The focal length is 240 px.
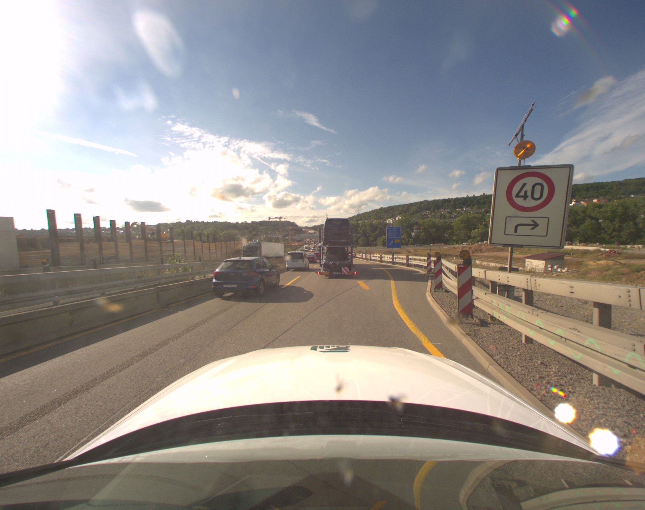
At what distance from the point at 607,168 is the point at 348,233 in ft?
38.4

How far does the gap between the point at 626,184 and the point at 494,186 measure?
1874mm

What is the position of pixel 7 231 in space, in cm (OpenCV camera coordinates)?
(-2457, -166, 1856)

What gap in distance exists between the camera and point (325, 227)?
50.6 feet

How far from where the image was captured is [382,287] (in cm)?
1072

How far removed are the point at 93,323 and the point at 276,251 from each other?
163 feet

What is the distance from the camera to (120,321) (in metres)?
5.59

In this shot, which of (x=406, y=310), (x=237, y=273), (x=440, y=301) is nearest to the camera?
(x=406, y=310)

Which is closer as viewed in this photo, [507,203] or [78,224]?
[507,203]

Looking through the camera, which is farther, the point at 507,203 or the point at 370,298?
the point at 370,298

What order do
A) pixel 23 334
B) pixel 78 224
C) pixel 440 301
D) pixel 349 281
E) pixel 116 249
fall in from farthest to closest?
pixel 116 249, pixel 78 224, pixel 349 281, pixel 440 301, pixel 23 334

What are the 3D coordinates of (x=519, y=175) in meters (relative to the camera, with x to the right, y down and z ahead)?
(3.94, -1.57, 4.92)

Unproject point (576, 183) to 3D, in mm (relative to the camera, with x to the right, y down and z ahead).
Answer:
(4673, -1302, 4527)

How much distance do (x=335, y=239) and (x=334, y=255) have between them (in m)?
1.02

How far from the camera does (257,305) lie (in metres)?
7.18

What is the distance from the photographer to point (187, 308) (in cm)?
691

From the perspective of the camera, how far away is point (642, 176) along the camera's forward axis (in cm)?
404

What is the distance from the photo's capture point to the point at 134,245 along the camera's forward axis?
99.0 ft

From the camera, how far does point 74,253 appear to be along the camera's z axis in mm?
22747

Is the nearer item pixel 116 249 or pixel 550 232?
pixel 550 232

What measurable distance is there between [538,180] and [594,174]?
806 mm

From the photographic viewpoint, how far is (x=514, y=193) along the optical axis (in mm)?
4997

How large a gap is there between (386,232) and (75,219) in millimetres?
34023
